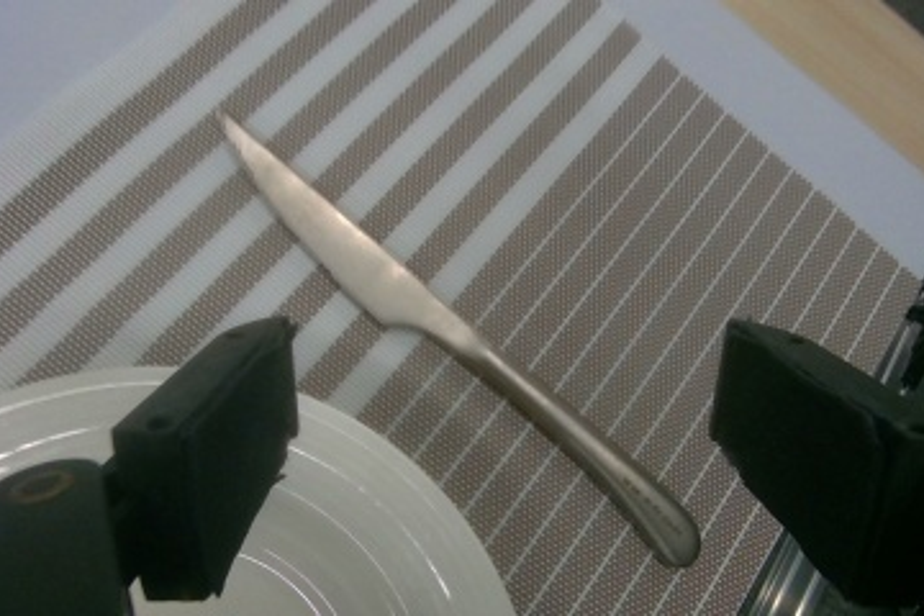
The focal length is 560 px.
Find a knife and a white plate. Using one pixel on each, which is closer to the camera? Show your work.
Knife: at (376, 281), depth ≈ 21.1 cm
White plate: at (360, 545), depth ≈ 17.6 cm
Depths: 17.6 < 21.1
Closer: white plate
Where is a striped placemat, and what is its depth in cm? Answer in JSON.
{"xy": [496, 127], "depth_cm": 23.3}
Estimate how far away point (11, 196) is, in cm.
20.0
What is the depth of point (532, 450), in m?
0.21
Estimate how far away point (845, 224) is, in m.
0.25
